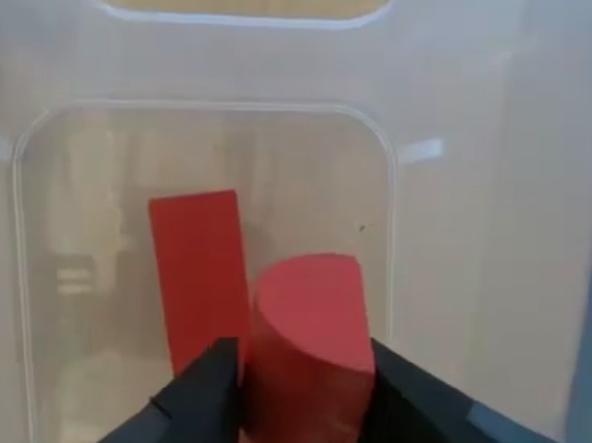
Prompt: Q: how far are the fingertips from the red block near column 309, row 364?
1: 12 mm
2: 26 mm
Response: 2: 26 mm

